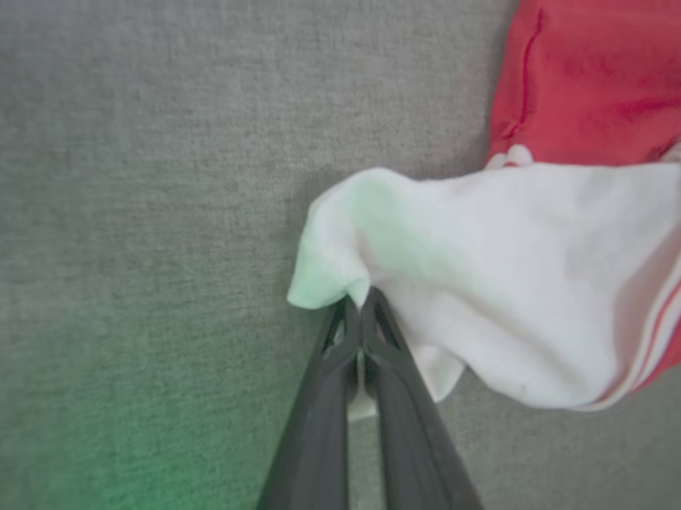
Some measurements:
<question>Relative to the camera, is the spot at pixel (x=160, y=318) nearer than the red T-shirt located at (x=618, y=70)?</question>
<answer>Yes</answer>
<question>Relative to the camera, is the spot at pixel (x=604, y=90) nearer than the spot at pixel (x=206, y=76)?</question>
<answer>No</answer>
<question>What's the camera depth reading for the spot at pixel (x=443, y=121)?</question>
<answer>~0.097 metres</answer>
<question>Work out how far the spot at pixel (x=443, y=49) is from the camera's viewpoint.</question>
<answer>~0.098 metres</answer>
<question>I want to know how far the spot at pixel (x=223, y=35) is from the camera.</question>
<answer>~0.087 metres</answer>
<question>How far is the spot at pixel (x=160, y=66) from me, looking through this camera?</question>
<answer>~0.084 metres</answer>
